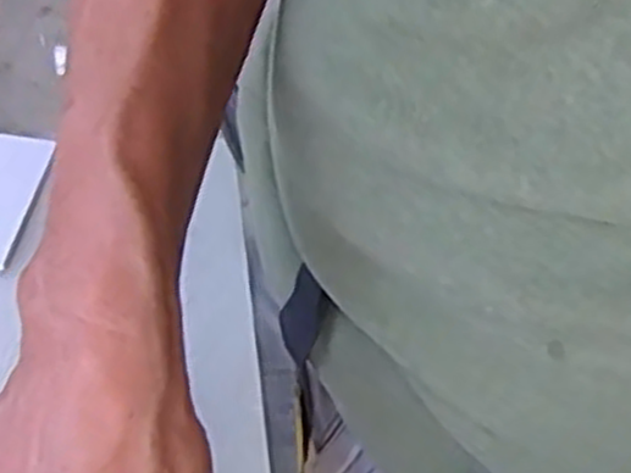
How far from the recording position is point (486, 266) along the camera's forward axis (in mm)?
262

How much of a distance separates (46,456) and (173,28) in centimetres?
13.2

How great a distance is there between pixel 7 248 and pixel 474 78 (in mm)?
297

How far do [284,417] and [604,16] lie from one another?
26.2cm

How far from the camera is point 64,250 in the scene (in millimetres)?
279

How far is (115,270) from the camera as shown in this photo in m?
0.269

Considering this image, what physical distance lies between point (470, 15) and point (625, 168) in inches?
2.11

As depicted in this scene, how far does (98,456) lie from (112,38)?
0.408ft

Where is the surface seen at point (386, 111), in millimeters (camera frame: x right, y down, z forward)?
(19, -33, 263)

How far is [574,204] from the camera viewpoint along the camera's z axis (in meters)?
0.219

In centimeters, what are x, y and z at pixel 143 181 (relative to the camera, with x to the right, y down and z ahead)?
(-5.0, -1.6, 27.6)

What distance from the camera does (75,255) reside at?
0.275 metres

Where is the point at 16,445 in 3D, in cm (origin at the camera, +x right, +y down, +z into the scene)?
(-8.9, 6.2, 27.9)

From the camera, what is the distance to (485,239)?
263 mm

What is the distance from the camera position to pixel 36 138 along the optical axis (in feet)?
1.695

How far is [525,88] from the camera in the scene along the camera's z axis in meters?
0.233

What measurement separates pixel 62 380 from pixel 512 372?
0.129m

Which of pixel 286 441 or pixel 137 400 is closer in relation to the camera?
pixel 137 400

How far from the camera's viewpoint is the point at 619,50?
0.691 feet
